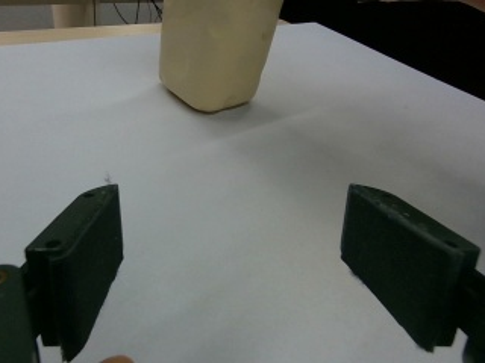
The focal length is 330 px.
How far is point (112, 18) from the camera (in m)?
2.067
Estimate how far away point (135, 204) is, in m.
0.218
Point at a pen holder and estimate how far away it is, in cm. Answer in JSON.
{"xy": [219, 32], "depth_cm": 25.7}
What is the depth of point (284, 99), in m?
0.371
